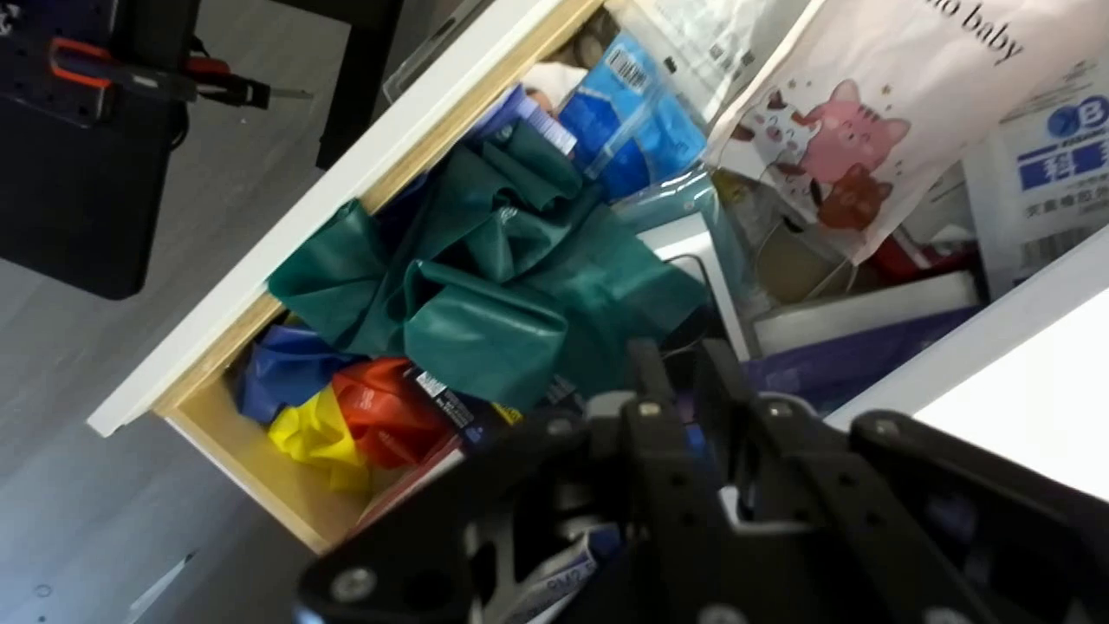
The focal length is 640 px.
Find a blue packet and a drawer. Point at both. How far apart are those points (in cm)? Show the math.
Blue packet: at (641, 139), depth ≈ 45.6 cm
Drawer: at (178, 386), depth ≈ 49.5 cm
Difference in the image plane ≈ 39.9 cm
Depth difference = 49.5 − 45.6 = 3.9 cm
Straight-line distance = √(difference in the image plane² + depth difference²) = √(39.9² + 3.9²) = 40.1 cm
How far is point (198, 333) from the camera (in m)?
0.46
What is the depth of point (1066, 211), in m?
0.42
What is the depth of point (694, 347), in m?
0.48
